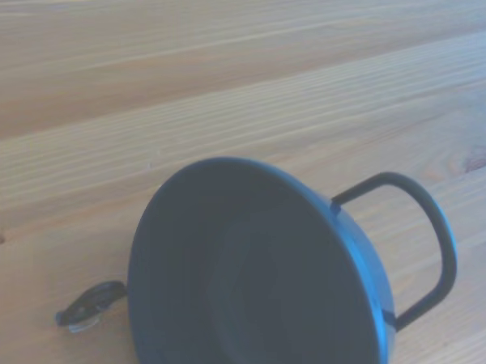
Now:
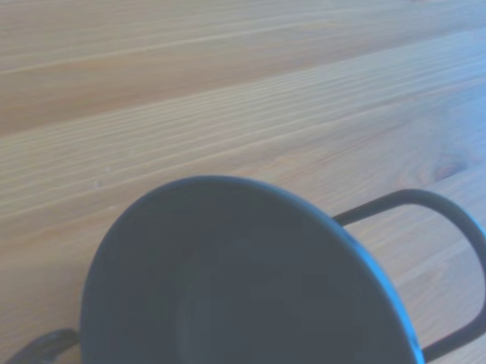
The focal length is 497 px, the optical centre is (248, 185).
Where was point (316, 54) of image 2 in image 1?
[354, 50]
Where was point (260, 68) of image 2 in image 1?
[299, 63]
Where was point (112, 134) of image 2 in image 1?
[164, 123]
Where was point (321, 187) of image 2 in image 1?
[349, 174]
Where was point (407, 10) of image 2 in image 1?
[451, 6]
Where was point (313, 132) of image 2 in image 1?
[346, 123]
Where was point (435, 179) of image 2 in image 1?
[466, 170]
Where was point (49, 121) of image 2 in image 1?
[111, 111]
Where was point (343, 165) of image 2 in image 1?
[372, 154]
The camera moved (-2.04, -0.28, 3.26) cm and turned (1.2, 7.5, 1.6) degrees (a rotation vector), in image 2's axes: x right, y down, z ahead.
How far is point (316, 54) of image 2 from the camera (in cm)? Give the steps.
Same point in image 1: (354, 50)
Lens distortion: small
With the camera's turn undone = (354, 50) rotated by (-1.2, -7.5, -1.6) degrees = (284, 62)
Disparity in x = 284 - 316 = -32 px
Pixels from centre = 284 - 248 = 36 px
Depth = (focal length * move right - pixels from centre * move ahead) / disparity = (497 * (-2.04) - 36 * 3.26) / (-32) = (-1013.88 - 117.36) / (-32) = -1131.24 / (-32) = 35.4 cm
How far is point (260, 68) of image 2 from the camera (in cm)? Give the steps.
Same point in image 1: (299, 63)
Lens distortion: small
With the camera's turn undone = (299, 63) rotated by (-1.2, -7.5, -1.6) degrees = (230, 74)
Disparity in x = 230 - 260 = -30 px
Pixels from centre = 230 - 248 = -18 px
Depth = (focal length * move right - pixels from centre * move ahead) / disparity = (497 * (-2.04) - (-18) * 3.26) / (-30) = (-1013.88 - (-58.68)) / (-30) = -955.2 / (-30) = 31.8 cm
